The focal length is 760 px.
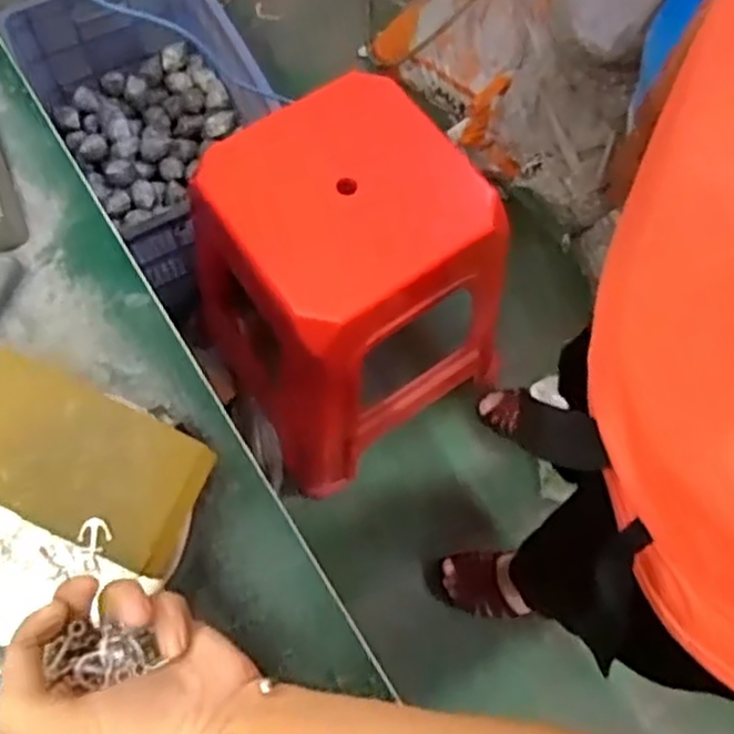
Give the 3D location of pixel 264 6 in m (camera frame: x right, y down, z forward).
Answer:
(-0.205, -0.716, 1.428)

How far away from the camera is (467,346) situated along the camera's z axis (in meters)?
1.083

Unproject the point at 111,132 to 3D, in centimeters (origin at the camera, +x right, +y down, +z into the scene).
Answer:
(-46.0, -42.4, 131.5)

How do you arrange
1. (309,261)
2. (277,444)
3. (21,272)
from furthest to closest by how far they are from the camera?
(277,444) → (309,261) → (21,272)

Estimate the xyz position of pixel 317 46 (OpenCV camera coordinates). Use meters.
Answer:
(-0.102, -0.648, 1.462)

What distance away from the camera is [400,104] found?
0.881 metres

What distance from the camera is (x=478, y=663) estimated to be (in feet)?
3.637

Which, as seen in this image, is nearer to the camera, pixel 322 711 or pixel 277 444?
pixel 322 711

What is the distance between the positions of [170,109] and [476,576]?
37.55 inches

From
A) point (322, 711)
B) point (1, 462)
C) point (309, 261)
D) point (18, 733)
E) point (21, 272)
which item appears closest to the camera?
point (18, 733)

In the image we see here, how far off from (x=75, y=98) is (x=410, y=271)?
2.835 ft

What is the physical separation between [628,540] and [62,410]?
30.4 centimetres

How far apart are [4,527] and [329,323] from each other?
423mm

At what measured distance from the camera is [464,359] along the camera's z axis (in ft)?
3.587

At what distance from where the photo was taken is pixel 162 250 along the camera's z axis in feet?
3.664

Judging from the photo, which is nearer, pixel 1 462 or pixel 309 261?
pixel 1 462

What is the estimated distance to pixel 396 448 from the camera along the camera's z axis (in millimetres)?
1231

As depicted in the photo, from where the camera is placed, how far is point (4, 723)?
29.9 centimetres

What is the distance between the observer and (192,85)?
1.345 meters

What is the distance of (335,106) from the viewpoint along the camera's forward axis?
879 mm

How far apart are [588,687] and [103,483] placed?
859 millimetres
